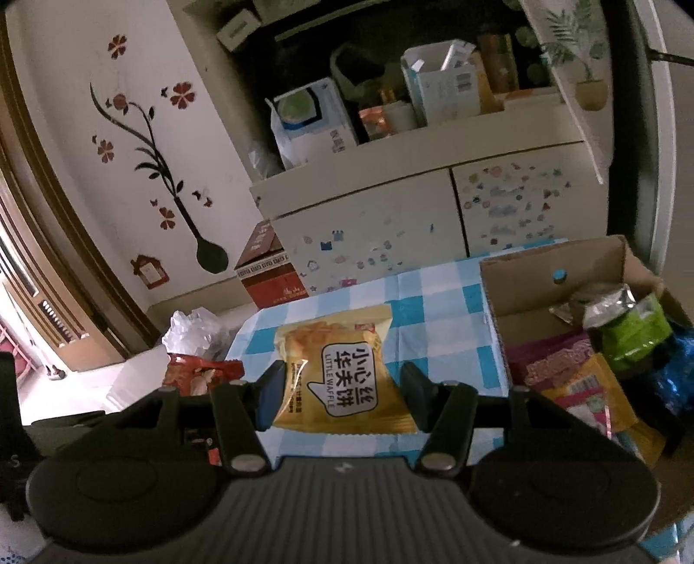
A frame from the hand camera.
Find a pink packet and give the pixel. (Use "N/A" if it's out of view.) [560, 360]
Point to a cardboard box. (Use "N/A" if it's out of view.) [555, 260]
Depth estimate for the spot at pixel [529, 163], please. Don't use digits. Three hundred fifty-eight millimetres
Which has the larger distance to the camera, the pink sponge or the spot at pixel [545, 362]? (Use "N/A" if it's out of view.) N/A
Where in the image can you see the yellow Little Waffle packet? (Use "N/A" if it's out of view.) [343, 373]
